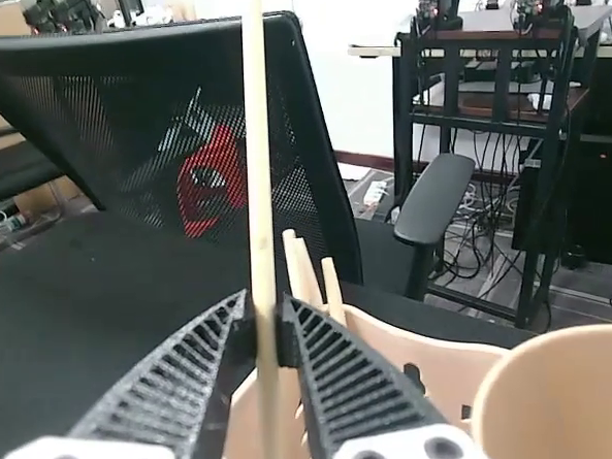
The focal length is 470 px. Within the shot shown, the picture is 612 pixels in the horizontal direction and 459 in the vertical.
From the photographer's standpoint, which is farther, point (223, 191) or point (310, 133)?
point (223, 191)

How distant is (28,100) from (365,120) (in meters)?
1.87

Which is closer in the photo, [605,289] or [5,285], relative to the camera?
[5,285]

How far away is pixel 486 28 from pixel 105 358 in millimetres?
993

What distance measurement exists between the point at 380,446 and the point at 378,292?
344 mm

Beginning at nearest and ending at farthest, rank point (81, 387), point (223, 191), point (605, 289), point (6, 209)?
1. point (81, 387)
2. point (223, 191)
3. point (605, 289)
4. point (6, 209)

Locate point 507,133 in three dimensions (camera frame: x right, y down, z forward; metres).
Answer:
(0.450, -0.215, 1.061)

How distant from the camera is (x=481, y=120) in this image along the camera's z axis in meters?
1.09

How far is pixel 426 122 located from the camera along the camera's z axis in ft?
3.89

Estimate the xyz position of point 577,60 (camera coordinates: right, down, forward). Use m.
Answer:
(0.616, -0.385, 1.078)

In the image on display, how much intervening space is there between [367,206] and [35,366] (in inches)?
67.11

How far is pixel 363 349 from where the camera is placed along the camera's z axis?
10.4 centimetres

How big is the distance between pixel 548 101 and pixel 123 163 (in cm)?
90.5

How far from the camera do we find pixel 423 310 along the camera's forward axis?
0.39 meters

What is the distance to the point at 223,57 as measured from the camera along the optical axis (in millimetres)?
361

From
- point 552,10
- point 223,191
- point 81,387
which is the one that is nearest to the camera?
point 81,387

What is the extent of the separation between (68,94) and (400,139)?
982 millimetres

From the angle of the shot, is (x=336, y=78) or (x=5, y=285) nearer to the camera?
(x=5, y=285)

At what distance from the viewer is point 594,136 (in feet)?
4.27

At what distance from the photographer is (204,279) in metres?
0.46

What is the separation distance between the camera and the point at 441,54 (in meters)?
1.11

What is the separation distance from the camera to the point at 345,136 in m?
2.35

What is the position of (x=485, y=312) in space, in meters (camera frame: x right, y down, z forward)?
(0.494, 0.228, 1.307)
